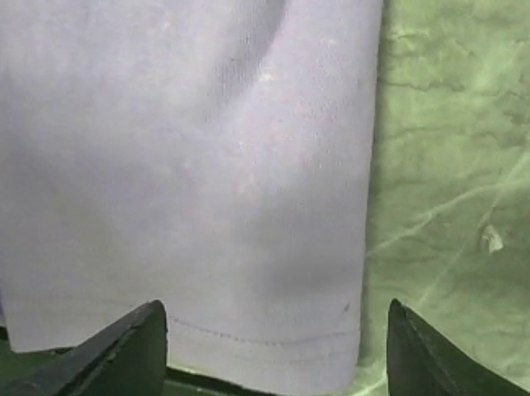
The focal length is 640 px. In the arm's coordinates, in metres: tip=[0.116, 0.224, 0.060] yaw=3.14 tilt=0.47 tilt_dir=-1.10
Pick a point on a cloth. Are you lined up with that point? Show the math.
Cloth: pixel (67, 83)
Going straight down, the gripper lands at: (318, 233)
Error right in the image ≈ -0.076 m
Error up in the image ≈ 0.042 m
Image right, in the arm's axes = (cos(yaw), sin(yaw)) = (cos(3.14), sin(3.14)) = (-1.000, 0.002)
Image up, in the arm's axes = (-sin(yaw), cos(yaw)) = (-0.002, -1.000)
Move = error right × image right + error up × image up = -0.076 × (-1.000, 0.002) + 0.042 × (-0.002, -1.000) = (0.076, -0.042) m
Target = tip + move = (0.116, 0.224) + (0.076, -0.042) = (0.192, 0.182) m
Distance to move = √(0.076² + (-0.042)²) = 0.087 m
Lined up (within 0.02 m)? 0.087 ≥ 0.02, so no
